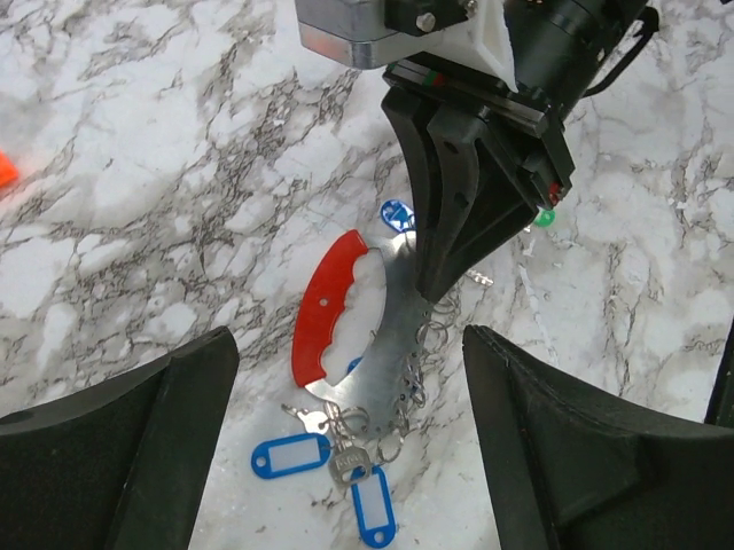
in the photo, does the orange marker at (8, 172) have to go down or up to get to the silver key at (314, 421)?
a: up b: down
b
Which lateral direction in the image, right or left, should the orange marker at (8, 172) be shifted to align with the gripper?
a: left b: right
b
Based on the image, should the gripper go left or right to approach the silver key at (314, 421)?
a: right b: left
b
